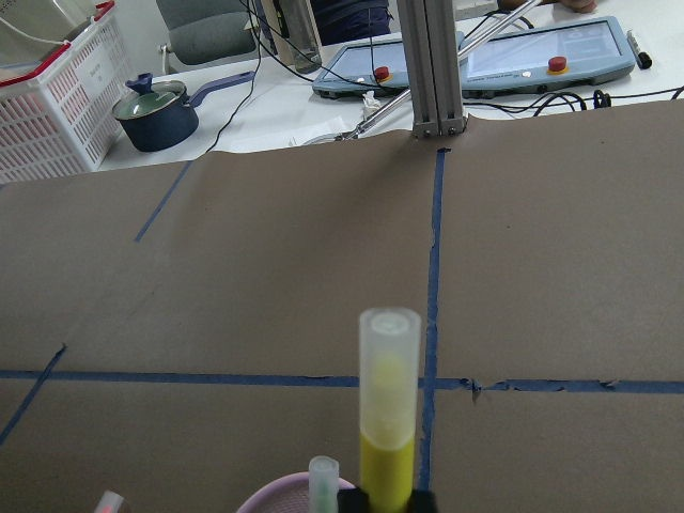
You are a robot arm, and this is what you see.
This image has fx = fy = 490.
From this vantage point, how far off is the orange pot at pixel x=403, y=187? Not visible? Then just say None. None
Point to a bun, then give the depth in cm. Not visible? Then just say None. None
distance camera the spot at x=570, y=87 About 85.3 cm.
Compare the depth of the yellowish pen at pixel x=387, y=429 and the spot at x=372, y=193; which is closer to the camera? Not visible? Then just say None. It looks like the yellowish pen at pixel x=387, y=429 is nearer.
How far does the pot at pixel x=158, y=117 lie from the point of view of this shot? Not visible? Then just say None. I'd say 103.6 cm.
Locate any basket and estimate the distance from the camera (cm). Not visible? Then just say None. x=48, y=119, 96.5 cm
